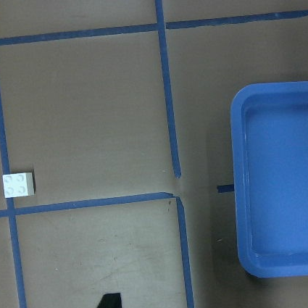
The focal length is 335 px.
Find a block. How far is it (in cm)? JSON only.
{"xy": [19, 185], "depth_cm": 47.5}
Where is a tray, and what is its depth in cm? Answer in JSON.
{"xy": [236, 181], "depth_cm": 45.6}
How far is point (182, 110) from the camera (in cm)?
48.3
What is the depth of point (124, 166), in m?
0.48
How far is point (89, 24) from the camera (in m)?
0.47
